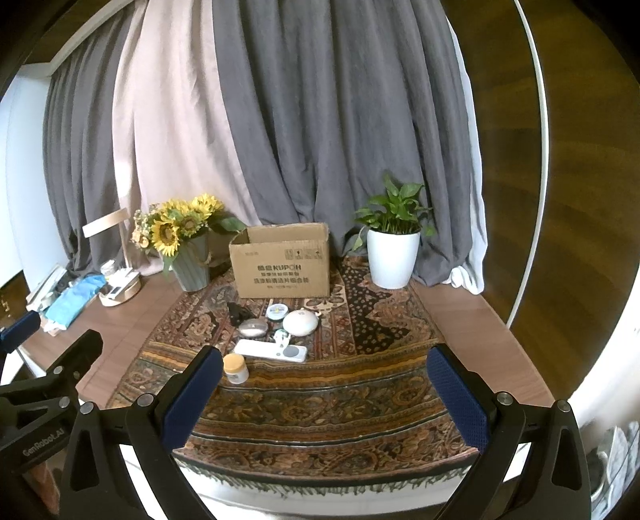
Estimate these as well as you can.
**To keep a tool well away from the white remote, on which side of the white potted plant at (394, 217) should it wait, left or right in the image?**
Right.

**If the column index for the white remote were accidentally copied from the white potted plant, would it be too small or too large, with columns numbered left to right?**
Too large.

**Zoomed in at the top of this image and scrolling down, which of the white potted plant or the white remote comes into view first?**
The white potted plant.

